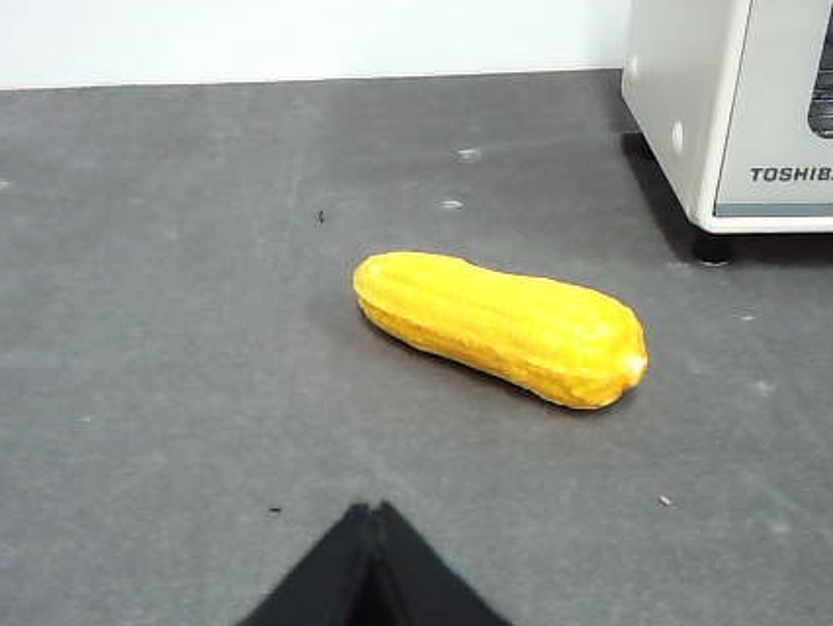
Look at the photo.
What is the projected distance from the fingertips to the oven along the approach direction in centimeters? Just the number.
28.8
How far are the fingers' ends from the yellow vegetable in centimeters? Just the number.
22.0
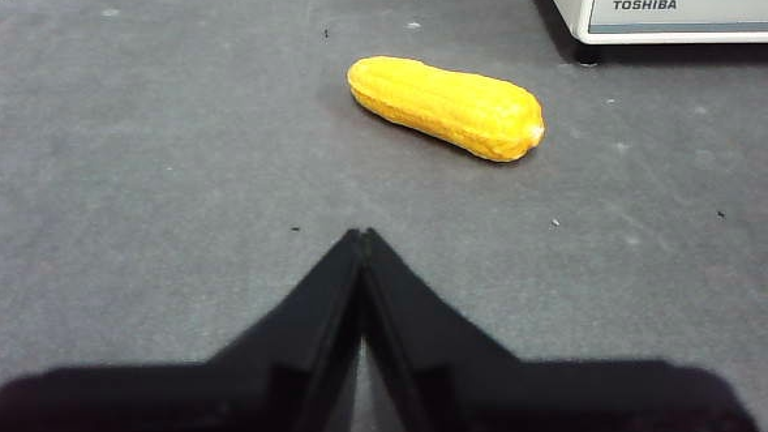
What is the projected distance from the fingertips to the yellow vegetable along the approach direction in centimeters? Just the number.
20.5
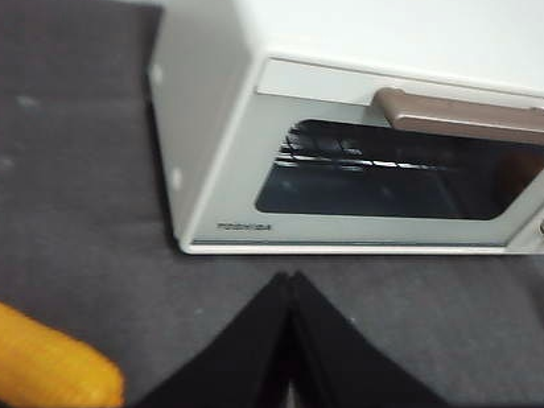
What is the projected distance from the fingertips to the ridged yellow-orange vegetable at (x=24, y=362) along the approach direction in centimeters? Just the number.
16.2
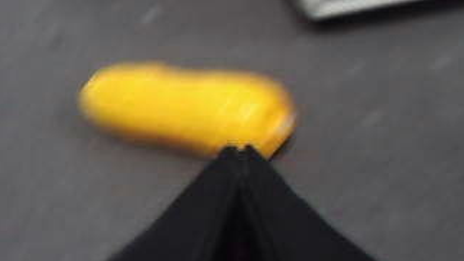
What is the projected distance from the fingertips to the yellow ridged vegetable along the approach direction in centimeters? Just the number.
21.7
